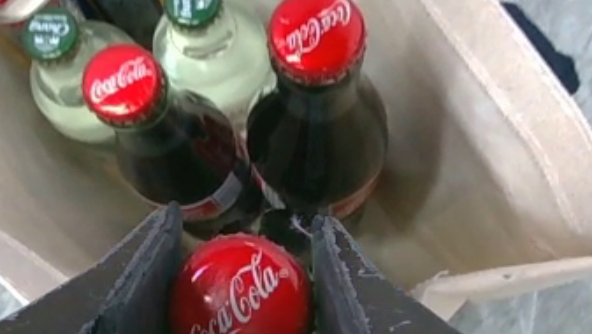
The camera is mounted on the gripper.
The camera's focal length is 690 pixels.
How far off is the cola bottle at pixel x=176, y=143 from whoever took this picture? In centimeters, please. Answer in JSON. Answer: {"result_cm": 27.5}
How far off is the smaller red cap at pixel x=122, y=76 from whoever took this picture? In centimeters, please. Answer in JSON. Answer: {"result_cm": 22.8}
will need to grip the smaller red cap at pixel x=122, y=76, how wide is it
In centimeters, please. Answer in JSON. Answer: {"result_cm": 2.6}
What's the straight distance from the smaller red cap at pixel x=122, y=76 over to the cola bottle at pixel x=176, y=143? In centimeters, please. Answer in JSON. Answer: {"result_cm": 5.3}
